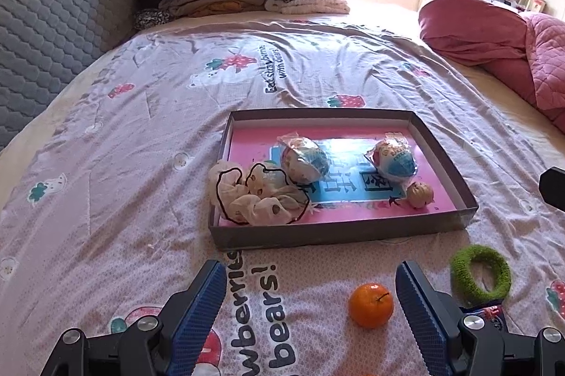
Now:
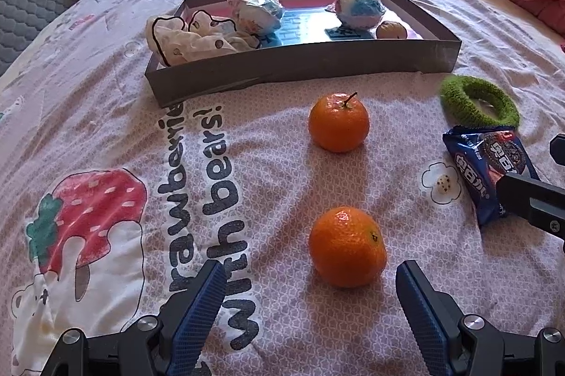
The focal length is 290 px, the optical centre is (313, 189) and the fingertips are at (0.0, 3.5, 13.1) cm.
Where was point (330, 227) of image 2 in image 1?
out of view
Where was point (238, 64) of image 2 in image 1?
[291, 232]
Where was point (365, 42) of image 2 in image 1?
[397, 212]
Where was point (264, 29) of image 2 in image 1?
[311, 181]
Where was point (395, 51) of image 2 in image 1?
[421, 221]
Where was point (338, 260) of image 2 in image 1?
out of view
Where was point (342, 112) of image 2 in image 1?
[375, 306]
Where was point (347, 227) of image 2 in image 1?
out of view
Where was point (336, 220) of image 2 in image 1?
out of view
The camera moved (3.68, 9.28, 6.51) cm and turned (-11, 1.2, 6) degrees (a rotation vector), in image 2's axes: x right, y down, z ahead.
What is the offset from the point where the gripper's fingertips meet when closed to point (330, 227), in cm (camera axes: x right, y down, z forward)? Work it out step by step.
Match in image 1: out of view, so can't triangulate
Estimated depth ≈ 13.1 cm
Right of the camera = (x − centre x) × depth / focal length = (330 − 313) × 13.1 / 290 = 0.8 cm
Down from the camera = (y − centre y) × depth / focal length = (227 − 189) × 13.1 / 290 = 1.7 cm
From the fingertips = (right, down, depth) − fingertips = (0.8, 1.7, 13.1) − (0.0, 3.5, 13.1) = (0.8, -1.8, 0.0) cm
Between the fingers? maybe
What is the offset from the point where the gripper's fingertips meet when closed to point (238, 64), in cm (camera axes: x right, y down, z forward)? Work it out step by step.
Match in image 1: (291, 232)
Lens distortion: too large to triangulate
Estimated depth ≈ 21.5 cm
Right of the camera ≈ -6.1 cm
Down from the camera ≈ -10.2 cm
From the fingertips = (right, down, depth) − fingertips = (-6.1, -10.2, 21.5) − (0.0, 3.5, 13.1) = (-6.1, -13.7, 8.4) cm
Between the fingers? no
